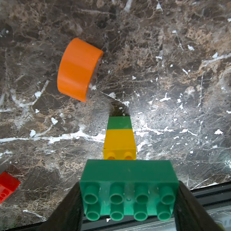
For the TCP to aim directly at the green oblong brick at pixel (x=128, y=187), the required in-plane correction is 0.0 centimetres to the right and 1.4 centimetres up.
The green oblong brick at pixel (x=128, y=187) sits 8.1 centimetres from the camera.
